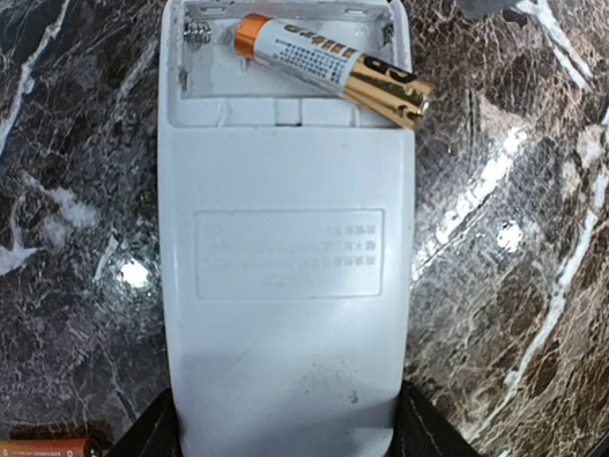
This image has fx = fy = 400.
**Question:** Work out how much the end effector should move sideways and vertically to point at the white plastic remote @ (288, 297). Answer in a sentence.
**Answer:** Centering the claw on the white plastic remote @ (288, 297) means moving it 0.1 centimeters to the left and 3.7 centimeters up.

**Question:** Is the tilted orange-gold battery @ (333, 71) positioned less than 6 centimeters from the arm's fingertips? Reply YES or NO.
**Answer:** NO

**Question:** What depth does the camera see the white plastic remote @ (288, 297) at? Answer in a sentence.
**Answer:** The picture puts the white plastic remote @ (288, 297) at a depth of 7.8 centimeters.

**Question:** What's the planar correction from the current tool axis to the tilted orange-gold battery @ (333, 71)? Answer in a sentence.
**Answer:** In the gripper's own frame, pointing the fingers straight at the tilted orange-gold battery @ (333, 71) calls for a shift of 0.8 centimeters to the right and 7.9 centimeters up.

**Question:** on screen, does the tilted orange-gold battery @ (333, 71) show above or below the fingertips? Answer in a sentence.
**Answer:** In the image, the tilted orange-gold battery @ (333, 71) is above the fingertips.

